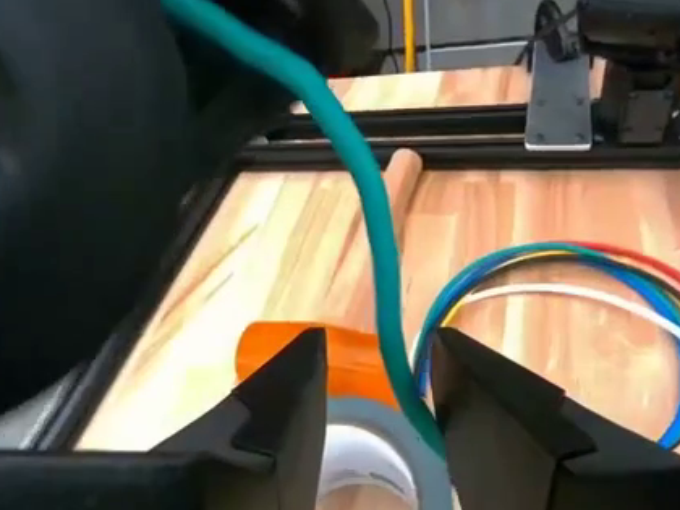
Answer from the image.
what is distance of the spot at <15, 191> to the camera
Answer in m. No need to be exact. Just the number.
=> 0.05
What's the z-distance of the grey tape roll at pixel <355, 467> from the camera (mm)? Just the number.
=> 263
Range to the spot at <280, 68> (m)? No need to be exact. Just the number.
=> 0.09
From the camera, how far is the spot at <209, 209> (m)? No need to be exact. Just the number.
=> 0.50
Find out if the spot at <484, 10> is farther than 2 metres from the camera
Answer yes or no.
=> Yes
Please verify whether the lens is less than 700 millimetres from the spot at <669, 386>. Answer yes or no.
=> Yes
